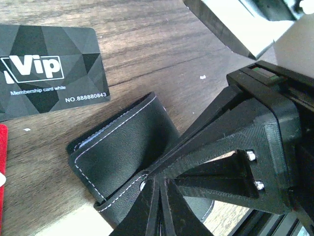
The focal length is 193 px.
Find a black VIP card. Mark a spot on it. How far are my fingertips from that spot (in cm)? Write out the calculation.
Where the fingertips would meet: pixel (160, 189), depth ~ 9.5 cm
Black VIP card: pixel (46, 73), depth ~ 11.8 cm
Forward = object depth - fingertip depth = 11.8 - 9.5 = 2.3 cm
Right of the fingertips ~ -7.0 cm
Down from the fingertips ~ -6.3 cm
Distance = sqrt(forward**2 + right**2 + down**2) = sqrt(2.3**2 + (-7.0)**2 + (-6.3)**2) = 9.7 cm
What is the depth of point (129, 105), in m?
0.14
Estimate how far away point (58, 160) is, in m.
0.12
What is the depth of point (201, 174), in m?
0.13
